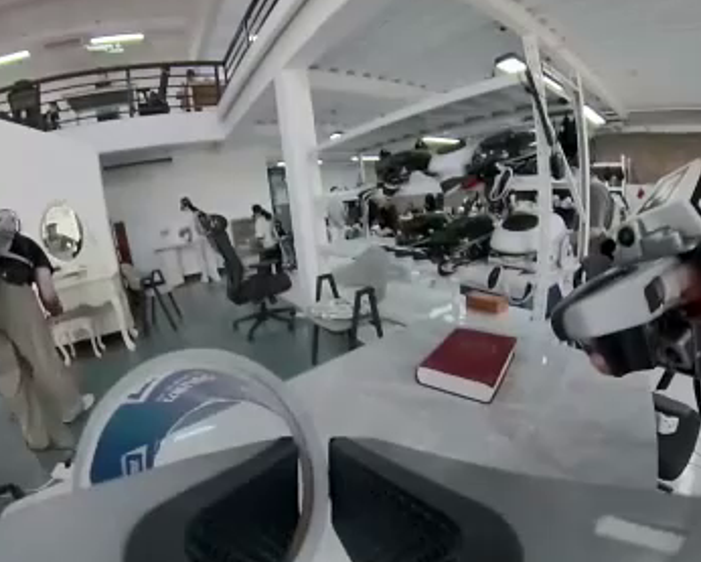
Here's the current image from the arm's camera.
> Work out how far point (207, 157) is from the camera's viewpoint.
5.27 m
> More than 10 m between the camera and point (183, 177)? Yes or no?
no
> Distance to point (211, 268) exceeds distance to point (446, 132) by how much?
3.22 m
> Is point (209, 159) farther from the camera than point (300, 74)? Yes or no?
yes
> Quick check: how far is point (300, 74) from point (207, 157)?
3.56 m
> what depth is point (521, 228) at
1.35 m
